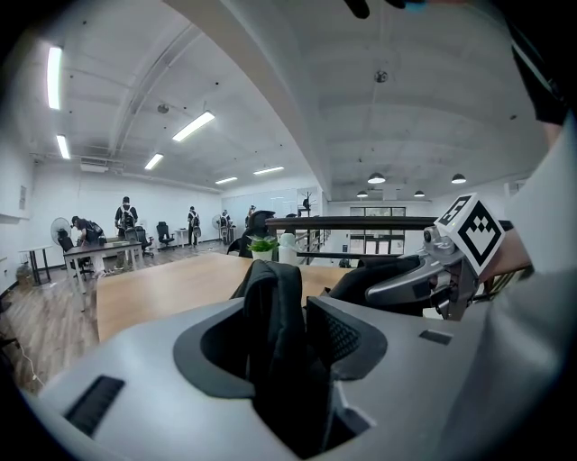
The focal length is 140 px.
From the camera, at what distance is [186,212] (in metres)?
4.917

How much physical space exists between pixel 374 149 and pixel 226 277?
221.86 inches

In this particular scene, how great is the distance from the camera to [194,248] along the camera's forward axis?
15.173 ft

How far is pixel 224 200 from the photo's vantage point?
6108mm

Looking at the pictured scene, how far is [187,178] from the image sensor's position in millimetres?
4668

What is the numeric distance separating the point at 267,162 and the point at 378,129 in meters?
4.151

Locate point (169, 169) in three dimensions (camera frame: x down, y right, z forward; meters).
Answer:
(-2.299, -4.390, 3.858)

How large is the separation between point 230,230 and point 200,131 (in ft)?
13.109

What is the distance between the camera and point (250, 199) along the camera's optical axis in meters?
5.921

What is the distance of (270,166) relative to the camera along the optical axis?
18.384 ft

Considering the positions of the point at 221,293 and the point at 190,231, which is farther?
the point at 190,231

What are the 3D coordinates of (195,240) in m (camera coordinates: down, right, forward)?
(0.404, -3.891, 5.057)

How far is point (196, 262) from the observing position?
2.538 feet

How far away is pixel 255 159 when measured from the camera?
4994 mm

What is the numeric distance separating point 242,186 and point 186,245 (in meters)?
3.579

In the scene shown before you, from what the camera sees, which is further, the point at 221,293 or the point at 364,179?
the point at 364,179

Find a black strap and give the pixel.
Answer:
(275, 305)

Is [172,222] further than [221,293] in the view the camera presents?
Yes
